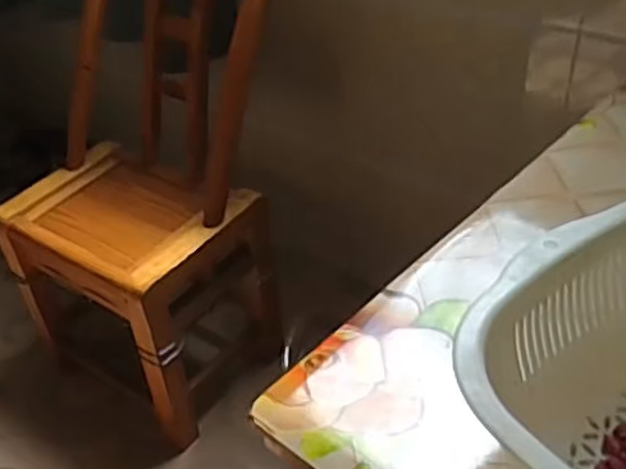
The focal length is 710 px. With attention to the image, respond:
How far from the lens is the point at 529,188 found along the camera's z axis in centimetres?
66.5

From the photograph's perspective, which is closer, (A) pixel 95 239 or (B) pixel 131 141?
(A) pixel 95 239

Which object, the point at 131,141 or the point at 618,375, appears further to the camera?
the point at 131,141

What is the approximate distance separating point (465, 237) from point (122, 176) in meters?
0.78

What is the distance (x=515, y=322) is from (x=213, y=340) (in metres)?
0.99

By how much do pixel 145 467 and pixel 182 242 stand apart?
401 millimetres

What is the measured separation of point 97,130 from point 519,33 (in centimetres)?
71.7

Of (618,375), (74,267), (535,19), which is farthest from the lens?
(535,19)

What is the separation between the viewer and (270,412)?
1.548ft

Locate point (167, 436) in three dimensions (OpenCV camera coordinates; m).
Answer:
(-0.249, 0.340, 1.146)

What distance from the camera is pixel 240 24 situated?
1.00 metres

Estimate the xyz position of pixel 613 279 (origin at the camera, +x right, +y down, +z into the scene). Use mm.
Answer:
(176, 29, 462)

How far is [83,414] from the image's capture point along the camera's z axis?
1.22 metres

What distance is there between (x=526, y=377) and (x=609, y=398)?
0.225ft

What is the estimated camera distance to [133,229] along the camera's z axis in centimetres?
110.3

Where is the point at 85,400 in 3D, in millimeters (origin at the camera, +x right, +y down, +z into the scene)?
(-423, 307, 1241)

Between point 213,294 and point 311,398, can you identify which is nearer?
point 311,398

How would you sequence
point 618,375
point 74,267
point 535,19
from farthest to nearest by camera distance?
point 535,19 → point 74,267 → point 618,375

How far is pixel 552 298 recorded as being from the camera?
44.2 centimetres

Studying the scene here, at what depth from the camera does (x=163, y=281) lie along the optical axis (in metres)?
0.99

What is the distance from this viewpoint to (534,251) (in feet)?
1.44

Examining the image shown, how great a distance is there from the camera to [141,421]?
1.18 meters

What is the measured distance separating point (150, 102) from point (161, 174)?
4.84 inches
